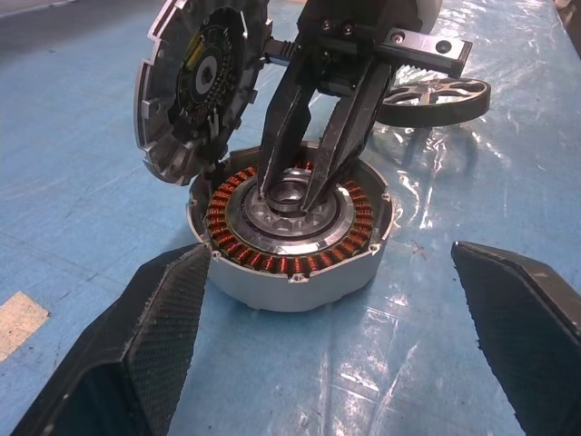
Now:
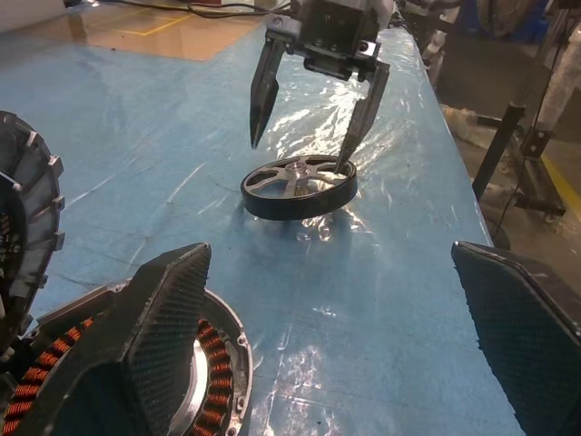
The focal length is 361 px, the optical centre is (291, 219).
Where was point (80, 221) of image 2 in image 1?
hidden
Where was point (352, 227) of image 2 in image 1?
[479, 145]
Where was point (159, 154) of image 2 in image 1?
hidden
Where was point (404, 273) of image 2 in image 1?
[533, 185]
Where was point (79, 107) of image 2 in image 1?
hidden
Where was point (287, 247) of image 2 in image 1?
[415, 154]
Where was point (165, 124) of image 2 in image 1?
hidden
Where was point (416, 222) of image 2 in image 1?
[546, 147]
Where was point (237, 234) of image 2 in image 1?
[368, 139]
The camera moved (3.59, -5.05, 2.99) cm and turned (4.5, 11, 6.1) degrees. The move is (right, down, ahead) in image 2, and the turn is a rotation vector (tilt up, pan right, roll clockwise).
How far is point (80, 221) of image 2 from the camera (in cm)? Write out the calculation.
Match in image 1: hidden, so can't triangulate
Depth by eye: about 23.8 cm
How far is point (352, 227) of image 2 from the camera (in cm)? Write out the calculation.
Match in image 1: (479, 145)
Lens distortion: small
Without the rotation = (479, 145) rotated by (-4.5, -11, -6.1) degrees = (390, 164)
Shift in y = 164 - 227 = -63 px
Pixels from centre = 164 - 219 = -55 px
Depth = (focal length * move down - pixels from centre * move ahead) / shift = (361 * (-5.05) - (-55) * 2.99) / (-63) = (-1823.05 - (-164.45)) / (-63) = -1658.6 / (-63) = 26.3 cm
